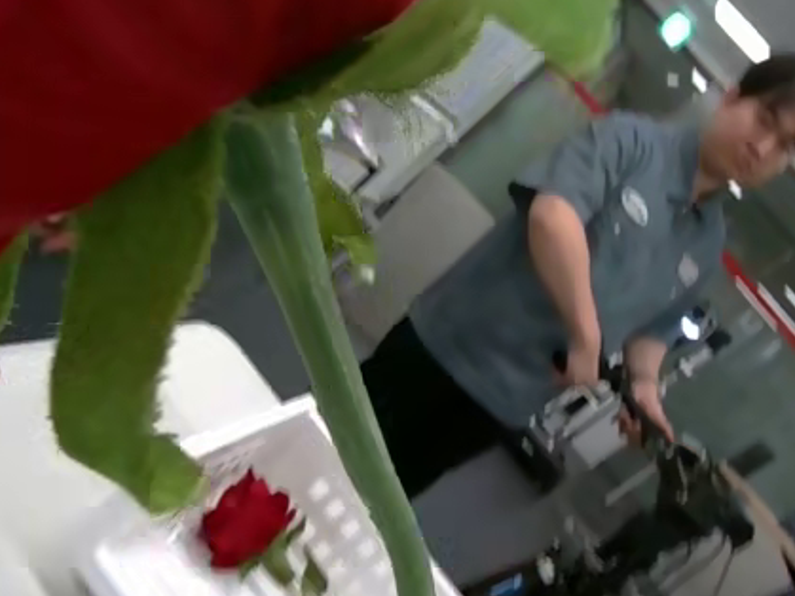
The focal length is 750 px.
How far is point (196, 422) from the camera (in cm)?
78.4
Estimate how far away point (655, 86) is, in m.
5.242
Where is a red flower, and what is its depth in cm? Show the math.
Position in the image: (243, 521)
Edge pixels: (210, 555), (273, 492)
Span in pixels = √((273 - 210)² + (555 - 492)²) = 89 px
Actual span ≈ 7.4 cm
Depth = focal length · actual span / span in pixels = 750 · 7.4 / 89 = 62.4 cm
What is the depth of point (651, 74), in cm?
525.5
